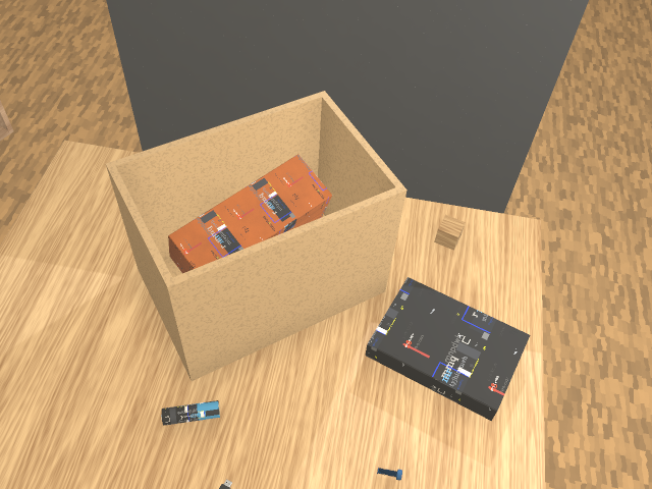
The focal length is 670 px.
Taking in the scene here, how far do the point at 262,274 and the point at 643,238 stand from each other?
1.539 m

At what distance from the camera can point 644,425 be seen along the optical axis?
159.5 cm

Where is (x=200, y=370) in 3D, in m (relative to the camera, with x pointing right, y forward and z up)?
(-0.162, 0.862, -0.162)

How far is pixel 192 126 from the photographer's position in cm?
142.7

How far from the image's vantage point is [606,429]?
5.199 ft

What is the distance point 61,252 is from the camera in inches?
38.86

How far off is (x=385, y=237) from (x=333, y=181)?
151 mm

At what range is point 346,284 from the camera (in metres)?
0.895

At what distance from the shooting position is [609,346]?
1721mm

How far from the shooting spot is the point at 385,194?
2.594 feet

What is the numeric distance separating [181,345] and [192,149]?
0.244 m

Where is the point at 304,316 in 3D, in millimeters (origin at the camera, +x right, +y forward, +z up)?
(-29, 899, -96)

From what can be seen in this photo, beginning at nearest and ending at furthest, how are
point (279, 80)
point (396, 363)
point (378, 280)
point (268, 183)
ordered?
1. point (268, 183)
2. point (396, 363)
3. point (378, 280)
4. point (279, 80)

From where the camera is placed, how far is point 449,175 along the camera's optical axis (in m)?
1.402

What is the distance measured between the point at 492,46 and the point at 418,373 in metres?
0.599

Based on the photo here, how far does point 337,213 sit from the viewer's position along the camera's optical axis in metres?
0.769

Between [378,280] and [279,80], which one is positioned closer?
[378,280]

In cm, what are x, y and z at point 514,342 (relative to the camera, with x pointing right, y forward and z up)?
(25.2, 89.3, -13.1)

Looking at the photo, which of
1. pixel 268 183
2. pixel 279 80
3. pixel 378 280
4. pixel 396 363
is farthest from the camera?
pixel 279 80

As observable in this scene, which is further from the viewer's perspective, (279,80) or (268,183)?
(279,80)

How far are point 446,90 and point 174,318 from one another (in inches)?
28.34

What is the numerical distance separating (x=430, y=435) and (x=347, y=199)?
335mm

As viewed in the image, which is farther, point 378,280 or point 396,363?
point 378,280
